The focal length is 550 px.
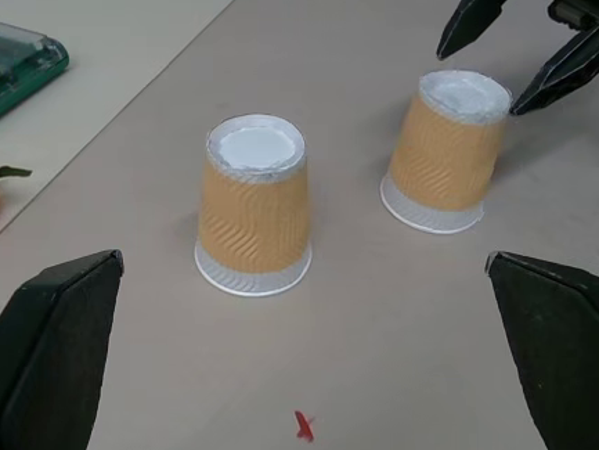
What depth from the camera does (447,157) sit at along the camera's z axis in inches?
13.68

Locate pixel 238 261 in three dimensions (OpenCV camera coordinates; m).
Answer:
(-0.036, 0.021, 0.312)

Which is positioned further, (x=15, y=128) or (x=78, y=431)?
(x=15, y=128)

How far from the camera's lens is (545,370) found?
3.43 inches

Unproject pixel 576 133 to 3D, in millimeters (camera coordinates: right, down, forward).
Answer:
(227, -75, 464)

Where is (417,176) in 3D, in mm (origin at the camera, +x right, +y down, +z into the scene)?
(76, -32, 364)

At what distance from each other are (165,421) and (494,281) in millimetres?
201

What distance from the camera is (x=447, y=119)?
1.104ft

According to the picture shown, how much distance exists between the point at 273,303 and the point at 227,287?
29mm

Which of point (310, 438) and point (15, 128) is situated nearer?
point (310, 438)

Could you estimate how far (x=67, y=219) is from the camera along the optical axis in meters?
0.346

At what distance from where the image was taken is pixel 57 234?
13.21 inches

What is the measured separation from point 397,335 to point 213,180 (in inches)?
5.22

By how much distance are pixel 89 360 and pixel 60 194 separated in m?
0.313

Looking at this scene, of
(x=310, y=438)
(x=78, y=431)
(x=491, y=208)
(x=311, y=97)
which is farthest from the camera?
(x=311, y=97)

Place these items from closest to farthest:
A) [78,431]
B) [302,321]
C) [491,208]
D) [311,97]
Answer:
[78,431] → [302,321] → [491,208] → [311,97]

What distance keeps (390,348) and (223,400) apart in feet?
0.312

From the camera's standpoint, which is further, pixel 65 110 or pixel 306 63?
pixel 306 63

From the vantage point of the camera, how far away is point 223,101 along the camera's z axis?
463mm

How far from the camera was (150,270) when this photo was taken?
0.322 meters

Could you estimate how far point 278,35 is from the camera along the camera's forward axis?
0.555 metres

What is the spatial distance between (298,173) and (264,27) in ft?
1.075

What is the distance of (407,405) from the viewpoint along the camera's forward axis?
0.900 feet
